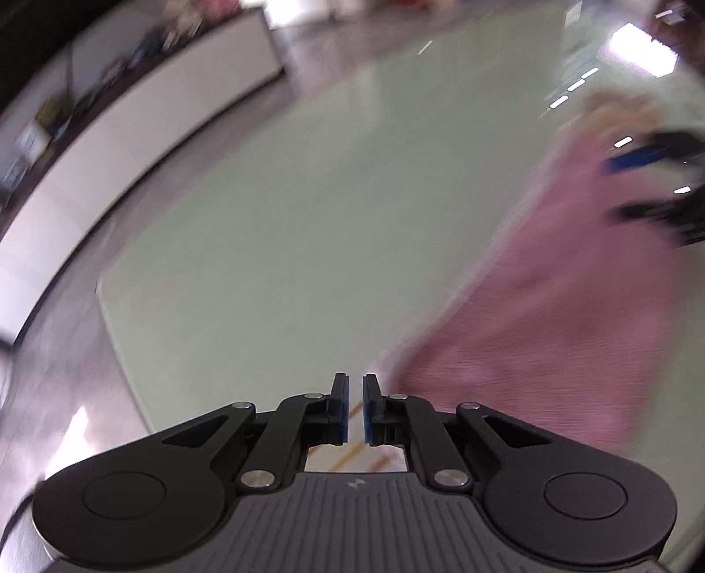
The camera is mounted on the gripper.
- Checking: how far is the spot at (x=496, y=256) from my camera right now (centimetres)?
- 19.5 cm
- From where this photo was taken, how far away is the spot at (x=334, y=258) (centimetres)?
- 22.3 cm
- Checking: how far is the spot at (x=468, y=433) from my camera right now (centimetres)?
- 7.6 cm
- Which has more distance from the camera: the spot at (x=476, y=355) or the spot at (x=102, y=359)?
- The spot at (x=102, y=359)
